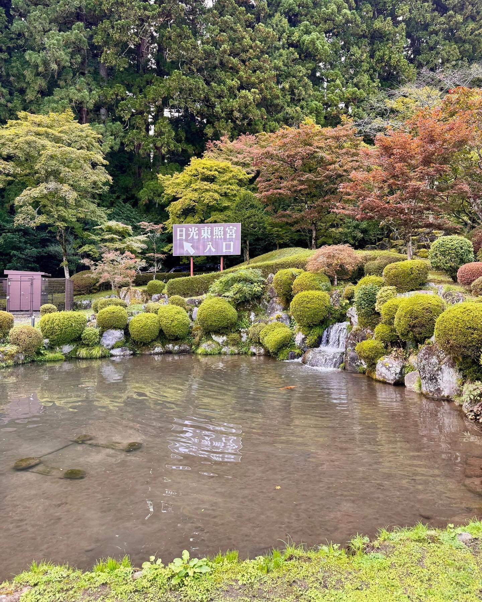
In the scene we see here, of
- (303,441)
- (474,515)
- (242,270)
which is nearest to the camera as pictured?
(474,515)

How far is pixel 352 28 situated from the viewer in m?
31.9

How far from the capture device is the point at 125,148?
27969 millimetres

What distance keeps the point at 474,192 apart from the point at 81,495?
48.5 ft

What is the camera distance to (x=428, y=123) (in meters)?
11.4

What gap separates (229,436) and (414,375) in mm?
5006

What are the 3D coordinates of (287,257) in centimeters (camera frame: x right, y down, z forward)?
(204, -192, 1595)

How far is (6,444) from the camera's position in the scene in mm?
5328

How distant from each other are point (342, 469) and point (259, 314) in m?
10.6

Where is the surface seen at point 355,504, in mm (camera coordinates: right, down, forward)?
(1155, 2054, 3664)

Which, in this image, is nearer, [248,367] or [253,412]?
[253,412]

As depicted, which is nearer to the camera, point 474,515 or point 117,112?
point 474,515

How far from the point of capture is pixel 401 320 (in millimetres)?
8352

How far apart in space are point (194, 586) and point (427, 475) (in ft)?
9.98

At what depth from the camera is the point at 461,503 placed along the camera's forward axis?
11.9 ft

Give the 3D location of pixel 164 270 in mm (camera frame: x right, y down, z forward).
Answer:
(-5511, -2217, 26250)

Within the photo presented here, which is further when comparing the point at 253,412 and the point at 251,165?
the point at 251,165

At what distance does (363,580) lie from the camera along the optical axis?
8.18 feet

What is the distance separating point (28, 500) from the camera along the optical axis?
12.5ft

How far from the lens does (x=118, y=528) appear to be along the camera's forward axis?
333 cm

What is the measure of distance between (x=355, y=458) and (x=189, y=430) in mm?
2539

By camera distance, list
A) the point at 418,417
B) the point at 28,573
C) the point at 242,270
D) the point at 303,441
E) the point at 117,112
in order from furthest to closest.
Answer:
the point at 117,112 > the point at 242,270 > the point at 418,417 > the point at 303,441 > the point at 28,573

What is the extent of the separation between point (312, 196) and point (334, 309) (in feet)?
30.5
